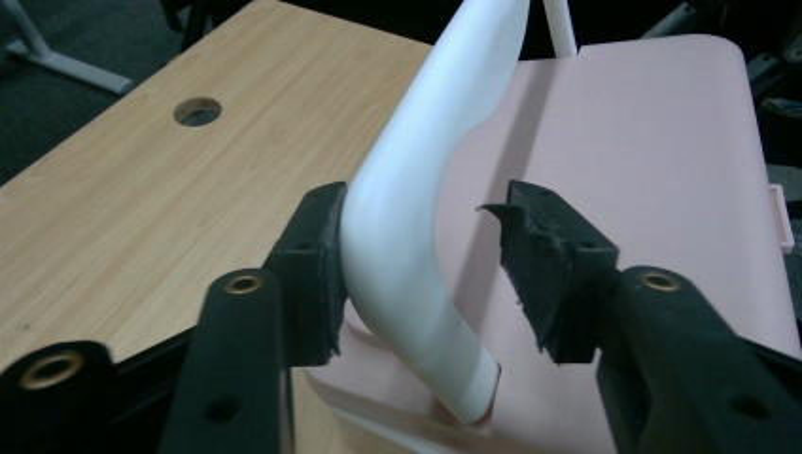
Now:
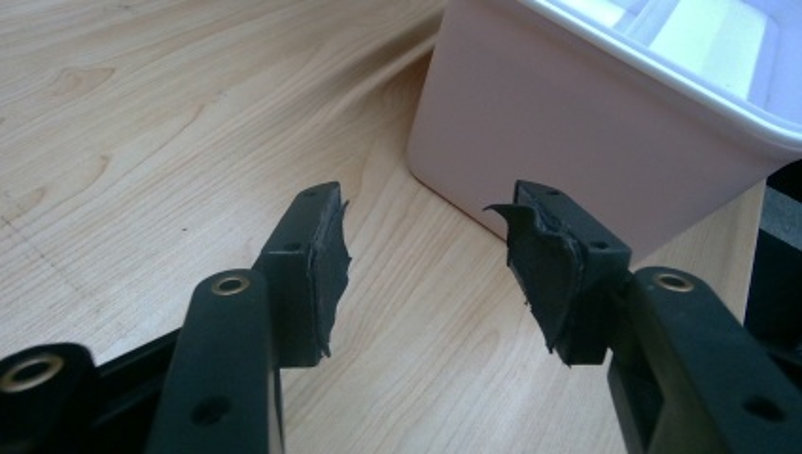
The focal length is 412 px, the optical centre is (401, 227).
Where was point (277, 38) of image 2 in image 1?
[186, 303]
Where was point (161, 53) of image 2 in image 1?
hidden
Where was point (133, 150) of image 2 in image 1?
out of view
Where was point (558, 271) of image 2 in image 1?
on the gripper
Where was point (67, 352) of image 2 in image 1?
on the gripper
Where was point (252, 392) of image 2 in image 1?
on the gripper
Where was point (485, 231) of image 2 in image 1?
out of view
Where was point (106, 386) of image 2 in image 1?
on the gripper
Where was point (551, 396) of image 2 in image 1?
out of view
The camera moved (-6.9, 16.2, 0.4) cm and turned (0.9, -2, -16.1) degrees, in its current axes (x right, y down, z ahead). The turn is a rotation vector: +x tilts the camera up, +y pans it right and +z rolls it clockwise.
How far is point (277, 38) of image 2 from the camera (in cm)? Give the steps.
Match in image 1: (186, 303)
Lens distortion: small
With the camera's turn undone = (186, 303) rotated by (-0.9, 2, 16.1) degrees = (190, 248)
Disparity in y = 248 - 38 = 210 px
Pixels from centre = 248 - 227 = 21 px
Depth = (focal length × move down - pixels from centre × move ahead) / disparity = (412 × 16.2 - 21 × 0.4) / 210 = (6674.4 - 8.4) / 210 = 6666 / 210 = 31.7 cm
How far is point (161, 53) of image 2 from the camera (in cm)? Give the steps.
Match in image 1: hidden, so can't triangulate
Estimated depth ≈ 28.0 cm
